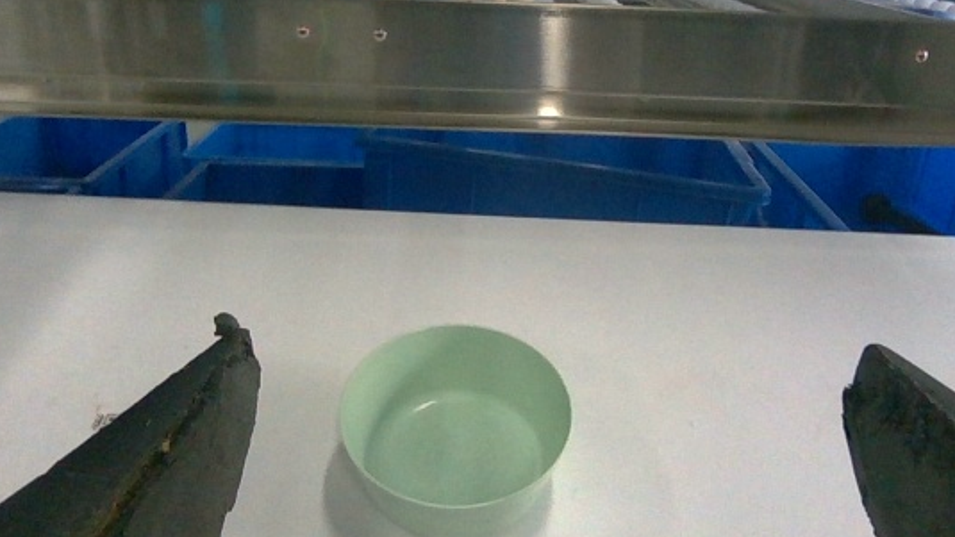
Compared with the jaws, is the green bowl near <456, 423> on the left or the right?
left

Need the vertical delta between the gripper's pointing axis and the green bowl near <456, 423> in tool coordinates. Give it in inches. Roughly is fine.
down: 10

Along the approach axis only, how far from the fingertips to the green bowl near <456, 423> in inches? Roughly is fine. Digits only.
8

